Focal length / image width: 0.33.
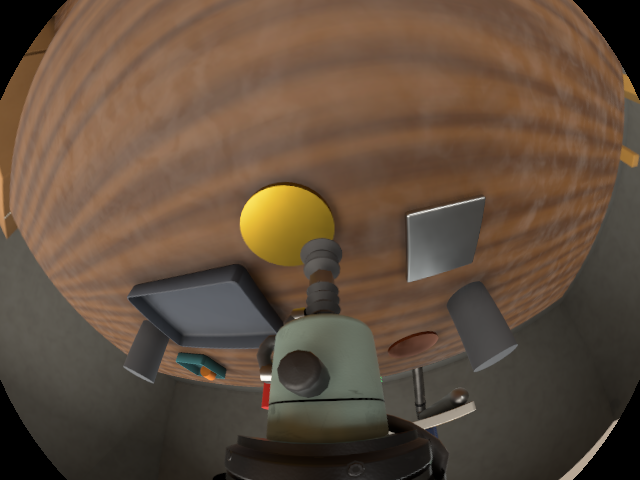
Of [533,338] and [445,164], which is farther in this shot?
[533,338]

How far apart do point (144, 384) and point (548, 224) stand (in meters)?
6.19

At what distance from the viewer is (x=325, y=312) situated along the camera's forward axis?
0.272 ft

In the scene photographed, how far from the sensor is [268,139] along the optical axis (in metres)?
0.14

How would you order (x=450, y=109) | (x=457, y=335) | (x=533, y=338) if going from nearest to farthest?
(x=450, y=109) → (x=457, y=335) → (x=533, y=338)

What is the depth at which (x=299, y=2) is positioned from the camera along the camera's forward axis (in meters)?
0.07

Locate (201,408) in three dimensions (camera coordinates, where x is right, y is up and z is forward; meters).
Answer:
(-2.727, -3.878, 3.183)

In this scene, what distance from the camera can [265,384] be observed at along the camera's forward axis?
35.7 cm

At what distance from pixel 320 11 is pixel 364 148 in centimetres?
10.9

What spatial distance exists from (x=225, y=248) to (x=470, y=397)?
14.247 feet

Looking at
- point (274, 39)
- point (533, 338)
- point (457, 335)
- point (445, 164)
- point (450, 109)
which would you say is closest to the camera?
point (274, 39)

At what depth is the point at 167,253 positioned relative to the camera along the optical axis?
0.641ft

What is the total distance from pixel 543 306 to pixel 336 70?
78.2cm

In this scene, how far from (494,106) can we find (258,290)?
29.6 centimetres

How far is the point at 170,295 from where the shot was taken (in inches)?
9.30

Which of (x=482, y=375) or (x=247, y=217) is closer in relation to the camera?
(x=247, y=217)

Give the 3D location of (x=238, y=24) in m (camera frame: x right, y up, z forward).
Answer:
(-0.055, 0.147, 0.081)

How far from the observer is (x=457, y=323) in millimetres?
229

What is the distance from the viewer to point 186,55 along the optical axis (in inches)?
3.48

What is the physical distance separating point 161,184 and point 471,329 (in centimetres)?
37.5

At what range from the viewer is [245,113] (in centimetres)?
12.3

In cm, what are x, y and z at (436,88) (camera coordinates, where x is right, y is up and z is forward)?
(8.6, 11.2, 11.0)

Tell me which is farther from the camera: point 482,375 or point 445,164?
point 482,375
